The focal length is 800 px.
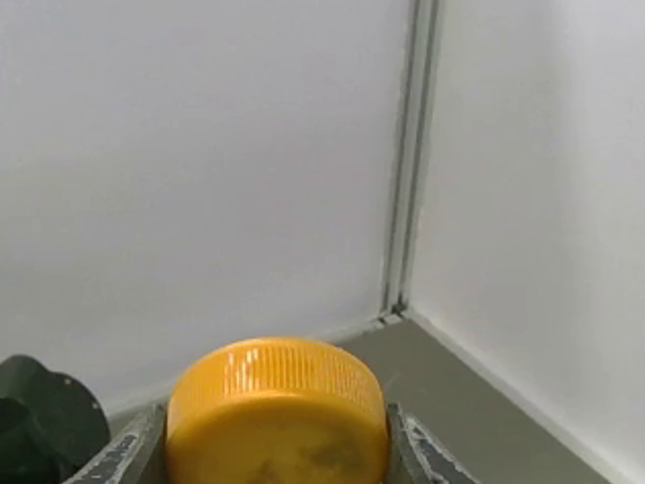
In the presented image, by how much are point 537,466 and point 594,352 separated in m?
0.139

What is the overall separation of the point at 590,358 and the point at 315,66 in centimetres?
44.4

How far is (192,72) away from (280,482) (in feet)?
2.459

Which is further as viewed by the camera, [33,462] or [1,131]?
[1,131]

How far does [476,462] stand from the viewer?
85.5 centimetres

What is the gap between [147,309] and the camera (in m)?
0.934

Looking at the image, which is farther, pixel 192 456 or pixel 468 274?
pixel 468 274

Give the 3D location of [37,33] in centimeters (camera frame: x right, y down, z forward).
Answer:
(-26.0, -18.9, 74.1)

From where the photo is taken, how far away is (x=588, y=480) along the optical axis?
0.839 meters

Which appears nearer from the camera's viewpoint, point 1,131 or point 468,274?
point 1,131

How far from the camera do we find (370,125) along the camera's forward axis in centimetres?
99.9

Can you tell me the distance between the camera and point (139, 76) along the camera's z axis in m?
0.812

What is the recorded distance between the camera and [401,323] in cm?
108.8

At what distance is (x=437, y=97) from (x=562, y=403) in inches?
15.56

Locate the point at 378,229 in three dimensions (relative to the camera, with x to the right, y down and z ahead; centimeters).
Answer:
(7.5, -1.4, 108.3)

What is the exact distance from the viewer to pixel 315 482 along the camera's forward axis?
13.4 cm

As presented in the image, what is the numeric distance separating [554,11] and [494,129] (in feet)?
0.493

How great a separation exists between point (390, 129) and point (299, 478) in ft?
2.972

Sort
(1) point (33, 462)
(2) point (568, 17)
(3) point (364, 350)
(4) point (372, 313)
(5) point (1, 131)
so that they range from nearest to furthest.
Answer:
(1) point (33, 462), (5) point (1, 131), (2) point (568, 17), (3) point (364, 350), (4) point (372, 313)

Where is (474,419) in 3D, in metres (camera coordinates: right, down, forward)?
(0.176, 0.207, 0.918)

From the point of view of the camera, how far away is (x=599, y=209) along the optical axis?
826mm

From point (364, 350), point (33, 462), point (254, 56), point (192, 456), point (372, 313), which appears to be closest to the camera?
point (192, 456)

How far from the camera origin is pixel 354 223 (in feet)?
3.459
